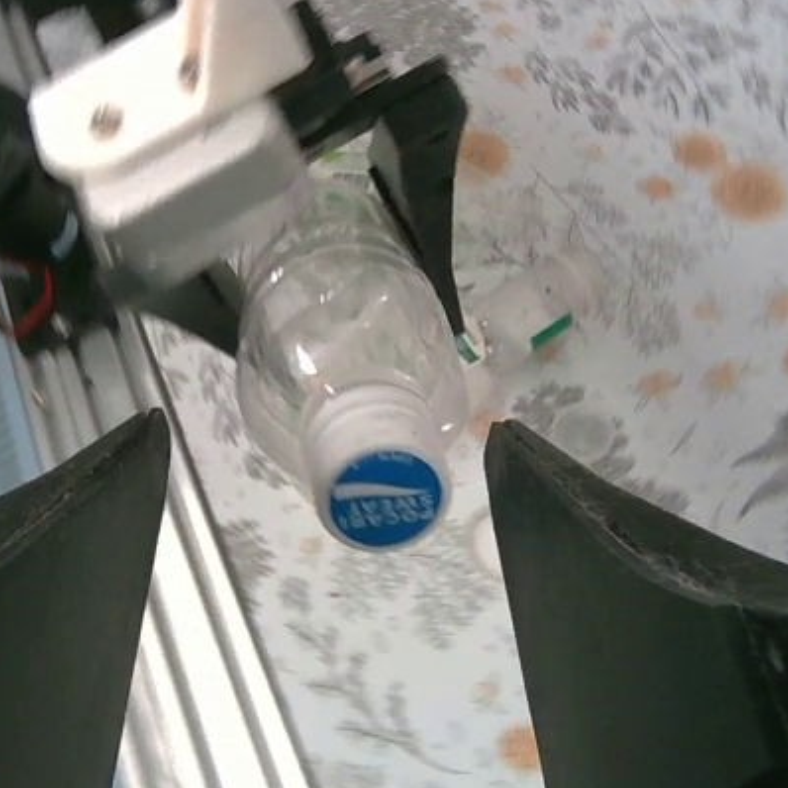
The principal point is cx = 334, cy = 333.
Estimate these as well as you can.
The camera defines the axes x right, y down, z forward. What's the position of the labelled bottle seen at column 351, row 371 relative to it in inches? (0.2, 0.3, 7.1)
